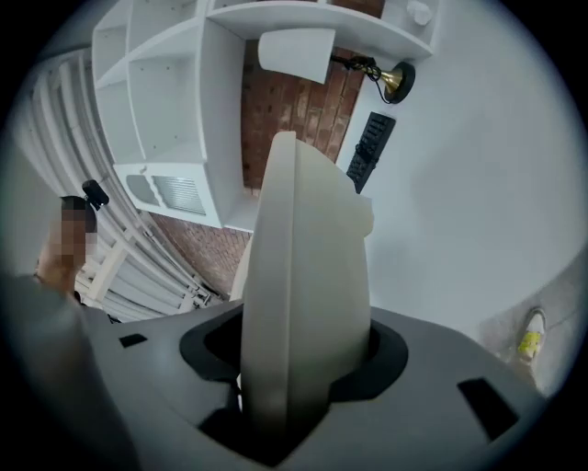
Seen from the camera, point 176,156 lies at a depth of 37.7 centimetres.
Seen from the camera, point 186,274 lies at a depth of 214.6 centimetres.
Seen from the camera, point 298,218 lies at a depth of 8.2 centimetres.
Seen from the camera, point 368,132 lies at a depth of 35.6 centimetres.
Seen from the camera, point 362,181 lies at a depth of 41.7 centimetres.
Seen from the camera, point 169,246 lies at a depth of 166.9 centimetres.
